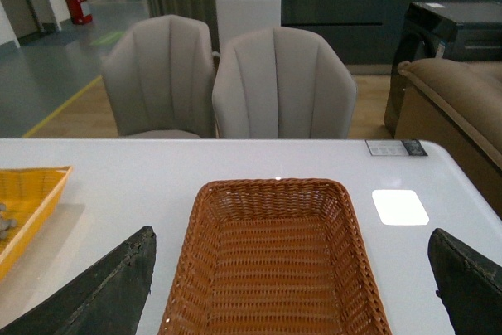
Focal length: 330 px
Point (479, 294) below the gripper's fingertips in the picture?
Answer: yes
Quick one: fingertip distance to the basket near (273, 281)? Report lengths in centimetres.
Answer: 39.8
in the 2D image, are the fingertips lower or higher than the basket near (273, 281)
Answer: higher
